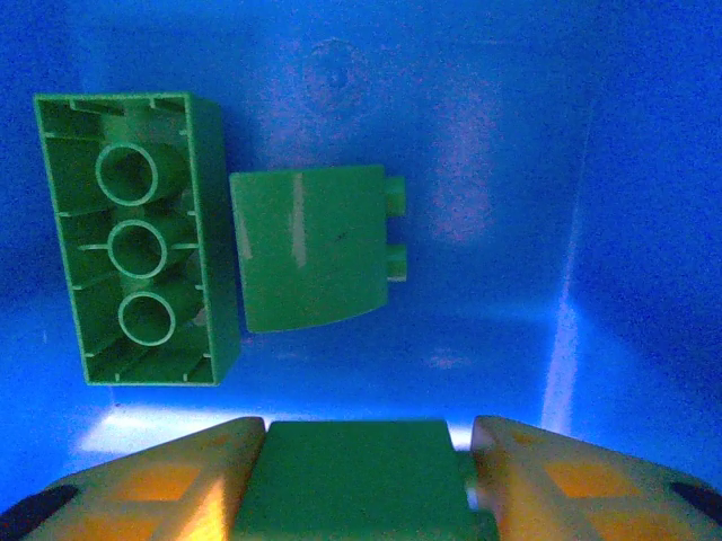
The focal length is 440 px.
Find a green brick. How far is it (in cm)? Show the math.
Position in the image: (353, 485)
Endpoints: (248, 480), (464, 480)
Span in the image = 464 − 248 = 216 px
Actual span ≈ 3.8 cm
Depth = focal length × actual span / span in the image = 440 × 3.8 / 216 = 7.7 cm
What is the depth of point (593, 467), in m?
0.070
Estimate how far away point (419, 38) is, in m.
0.102
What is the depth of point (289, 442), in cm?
8.6
